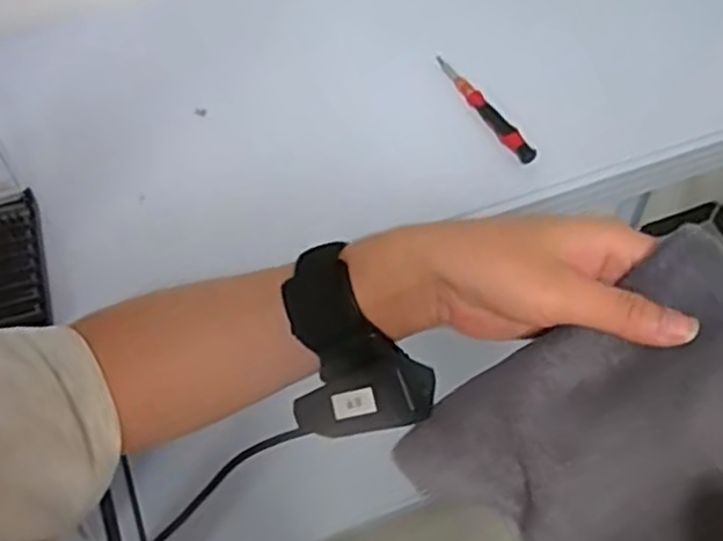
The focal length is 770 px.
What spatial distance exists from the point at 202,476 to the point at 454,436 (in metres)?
1.033

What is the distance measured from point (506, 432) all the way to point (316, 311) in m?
0.110

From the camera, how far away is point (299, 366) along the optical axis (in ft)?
1.357

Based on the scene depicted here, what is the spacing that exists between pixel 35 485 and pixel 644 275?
28.4cm

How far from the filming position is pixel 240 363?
0.408 m

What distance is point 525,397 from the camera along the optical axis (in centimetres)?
35.7

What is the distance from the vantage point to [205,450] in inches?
52.56

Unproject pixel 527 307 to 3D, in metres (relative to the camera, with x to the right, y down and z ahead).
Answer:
(0.072, 0.016, 0.328)

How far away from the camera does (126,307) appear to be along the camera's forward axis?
1.370 ft

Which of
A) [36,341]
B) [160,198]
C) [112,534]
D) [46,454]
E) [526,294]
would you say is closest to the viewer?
[526,294]

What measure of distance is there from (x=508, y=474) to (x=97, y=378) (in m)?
0.214

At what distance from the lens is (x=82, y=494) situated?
383 mm

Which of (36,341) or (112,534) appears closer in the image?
(36,341)

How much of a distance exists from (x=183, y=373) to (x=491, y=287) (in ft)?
0.572

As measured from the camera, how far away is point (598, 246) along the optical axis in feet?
1.109

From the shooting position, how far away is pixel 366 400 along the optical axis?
374 millimetres

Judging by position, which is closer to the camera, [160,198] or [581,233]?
[581,233]

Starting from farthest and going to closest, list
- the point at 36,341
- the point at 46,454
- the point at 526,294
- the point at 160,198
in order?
1. the point at 160,198
2. the point at 36,341
3. the point at 46,454
4. the point at 526,294

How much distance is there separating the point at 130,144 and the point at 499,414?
20.89 inches

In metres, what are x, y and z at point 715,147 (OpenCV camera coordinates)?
(0.366, -0.126, 0.782)

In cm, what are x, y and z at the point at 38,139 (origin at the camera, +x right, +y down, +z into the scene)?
(-30.6, -12.2, 78.4)

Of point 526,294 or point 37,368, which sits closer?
point 526,294

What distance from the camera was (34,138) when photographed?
30.96 inches
